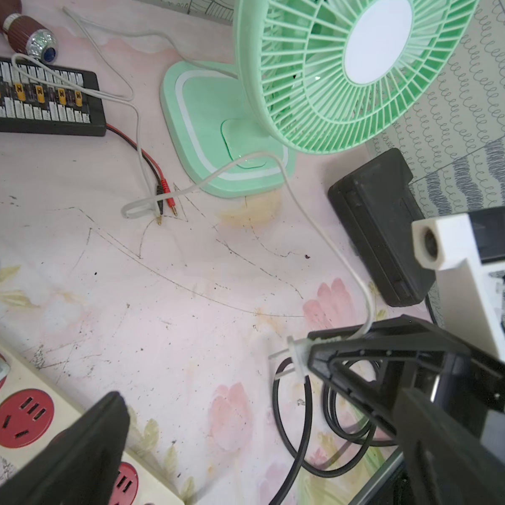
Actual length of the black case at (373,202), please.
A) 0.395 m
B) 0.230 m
B
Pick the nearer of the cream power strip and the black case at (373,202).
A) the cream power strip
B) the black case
A
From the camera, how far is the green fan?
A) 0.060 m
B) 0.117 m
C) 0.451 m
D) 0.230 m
D
